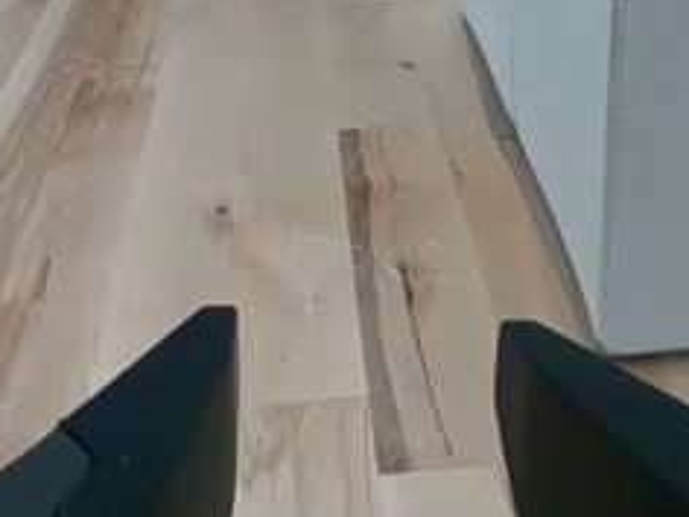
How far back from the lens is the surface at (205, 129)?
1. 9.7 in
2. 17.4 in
2. 17.4 in
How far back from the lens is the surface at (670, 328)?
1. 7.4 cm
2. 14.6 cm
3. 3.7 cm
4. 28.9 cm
4. 28.9 cm
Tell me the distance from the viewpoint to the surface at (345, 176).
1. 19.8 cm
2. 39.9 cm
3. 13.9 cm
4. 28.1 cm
2. 39.9 cm
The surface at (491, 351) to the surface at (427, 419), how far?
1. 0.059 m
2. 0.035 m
2. 0.035 m
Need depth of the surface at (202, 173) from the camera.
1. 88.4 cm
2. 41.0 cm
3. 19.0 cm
2. 41.0 cm
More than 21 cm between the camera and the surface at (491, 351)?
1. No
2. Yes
2. Yes
